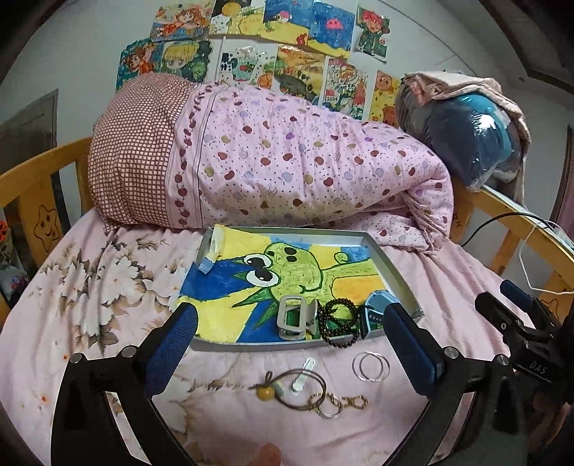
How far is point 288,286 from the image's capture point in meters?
0.359

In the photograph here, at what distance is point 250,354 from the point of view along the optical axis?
0.246m

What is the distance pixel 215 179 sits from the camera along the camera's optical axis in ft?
1.204

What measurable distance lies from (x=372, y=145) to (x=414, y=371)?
458 millimetres

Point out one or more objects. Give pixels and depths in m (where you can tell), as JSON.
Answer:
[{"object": "yellow bead", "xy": [265, 393], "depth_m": 0.194}, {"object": "black bead bracelet", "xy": [339, 323]}, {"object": "rolled pink quilt", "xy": [269, 175], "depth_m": 0.392}, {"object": "white clip", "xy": [298, 384], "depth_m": 0.215}, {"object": "shallow grey tray", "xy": [287, 346], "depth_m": 0.246}, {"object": "grey clip", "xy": [294, 321]}]

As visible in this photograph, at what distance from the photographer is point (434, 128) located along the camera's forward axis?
0.493 meters

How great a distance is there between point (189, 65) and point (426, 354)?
120.2cm

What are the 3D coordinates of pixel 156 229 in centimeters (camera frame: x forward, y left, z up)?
(43.3, 29.5, 2.7)

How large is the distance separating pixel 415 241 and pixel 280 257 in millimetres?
337

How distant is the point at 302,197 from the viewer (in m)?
0.410

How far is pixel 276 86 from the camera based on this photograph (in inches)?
35.00

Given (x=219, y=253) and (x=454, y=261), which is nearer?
(x=219, y=253)

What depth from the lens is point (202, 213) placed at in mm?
406

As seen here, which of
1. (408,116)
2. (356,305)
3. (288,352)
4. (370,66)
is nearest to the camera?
(288,352)

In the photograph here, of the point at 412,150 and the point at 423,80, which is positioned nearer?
the point at 412,150

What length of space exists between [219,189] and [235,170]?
44 mm

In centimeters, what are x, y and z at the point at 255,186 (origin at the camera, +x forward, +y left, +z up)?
(38.4, 5.8, 9.9)

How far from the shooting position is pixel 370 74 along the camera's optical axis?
3.059 ft
